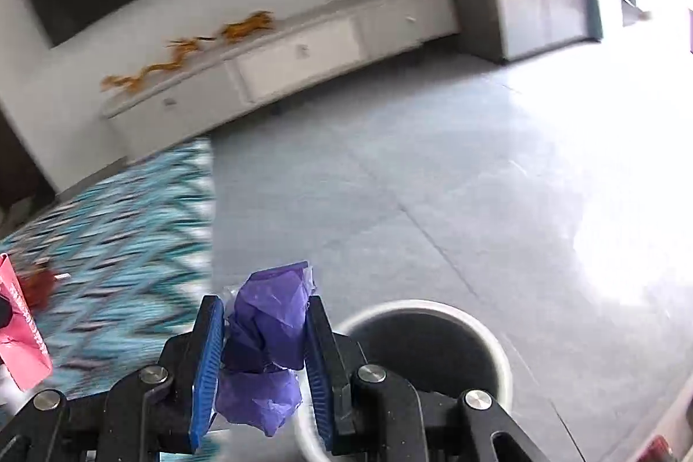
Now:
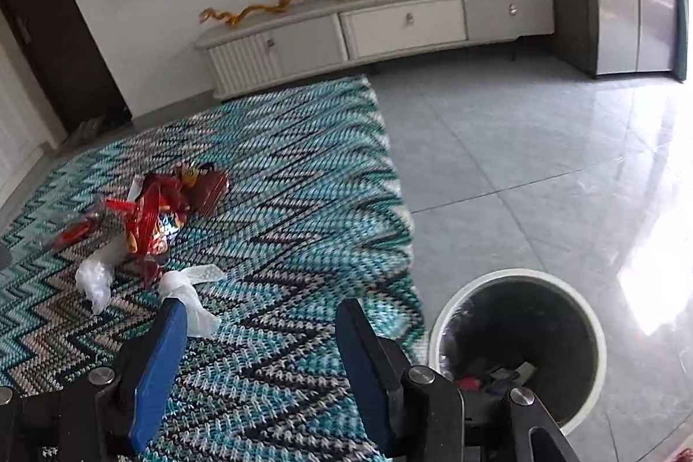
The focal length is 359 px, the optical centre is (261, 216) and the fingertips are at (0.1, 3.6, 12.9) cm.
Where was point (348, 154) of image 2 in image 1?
[156, 233]
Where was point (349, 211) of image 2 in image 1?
[136, 296]
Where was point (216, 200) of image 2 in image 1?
[50, 294]
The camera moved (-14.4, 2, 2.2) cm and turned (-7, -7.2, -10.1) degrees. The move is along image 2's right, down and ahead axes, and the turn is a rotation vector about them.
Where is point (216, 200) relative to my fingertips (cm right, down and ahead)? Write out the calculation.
Same point in image 1: (50, 294)
Lens distortion: too large to triangulate
Depth by eye ≈ 33.4 cm
Right of the camera = (x − centre x) × depth / focal length = (216 − 261) × 33.4 / 359 = -4.2 cm
Down from the camera = (y − centre y) × depth / focal length = (200 − 216) × 33.4 / 359 = -1.5 cm
From the fingertips = (right, down, depth) − fingertips = (-4.2, -1.5, 33.4) − (0.1, 3.6, 12.9) = (-4.3, -5.1, 20.5) cm
Would the fingertips close on that exact spot? no
